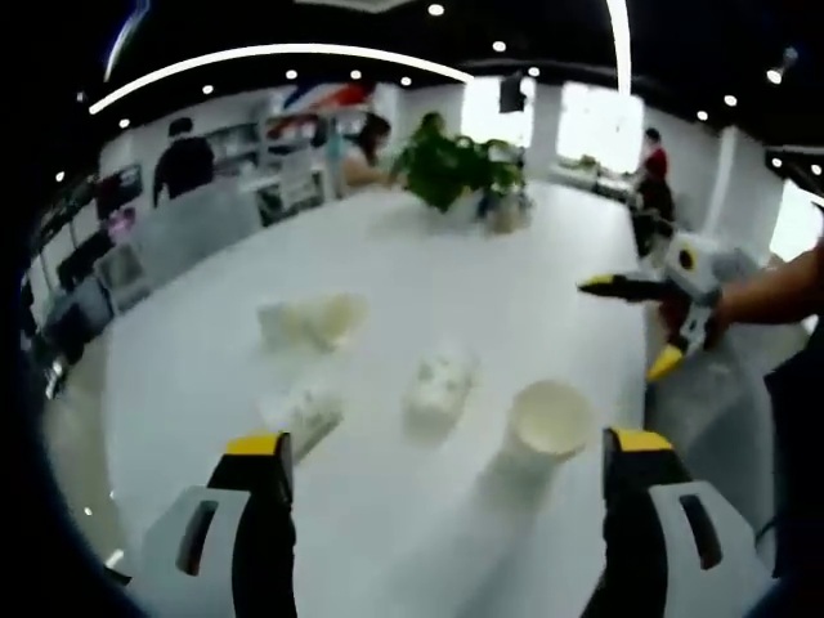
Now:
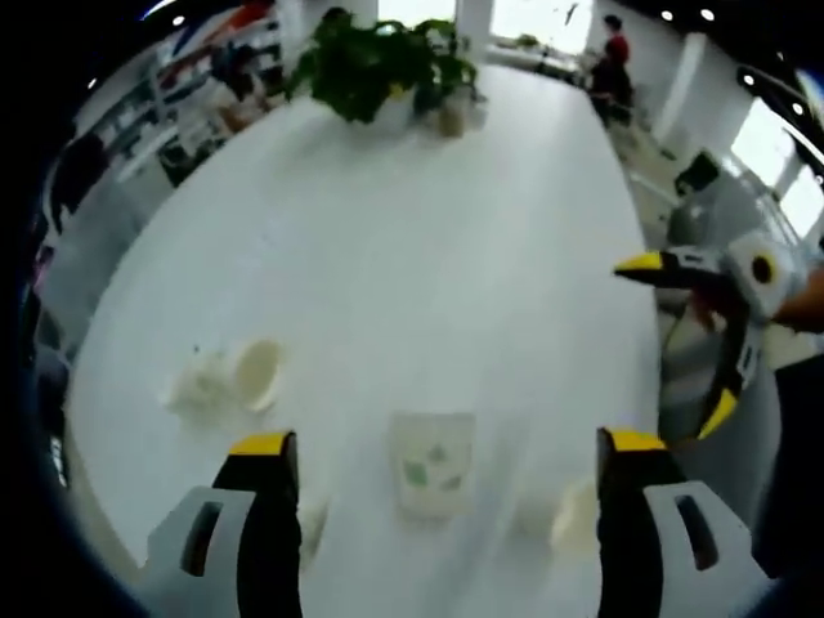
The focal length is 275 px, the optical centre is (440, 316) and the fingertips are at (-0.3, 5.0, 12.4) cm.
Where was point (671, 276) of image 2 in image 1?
[621, 286]
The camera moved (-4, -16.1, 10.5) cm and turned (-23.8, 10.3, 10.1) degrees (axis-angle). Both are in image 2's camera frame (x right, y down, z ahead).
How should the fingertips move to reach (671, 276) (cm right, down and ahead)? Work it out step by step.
Match in image 1: (621, 286)
Lens distortion: significant, but it mostly cancels in the depth
Corrected for the turn = (621, 286) rotated by (23.8, -10.3, -10.1) degrees = (561, 136)
Disparity in y = 136 − 276 = -140 px
Pixels from centre = 136 − 316 = -180 px
Depth = (focal length × move down − pixels from centre × move ahead) / disparity = (275 × (-16.1) − (-180) × 10.5) / (-140) = (-4427.5 − (-1890)) / (-140) = -2537.5 / (-140) = 18.1 cm
Right of the camera ≈ 20.8 cm
Down from the camera ≈ -3.7 cm
Offset = (right, down, depth) − fingertips = (20.8, -3.7, 18.1) − (-0.3, 5.0, 12.4) = (21.1, -8.7, 5.7) cm
Between the fingers? no
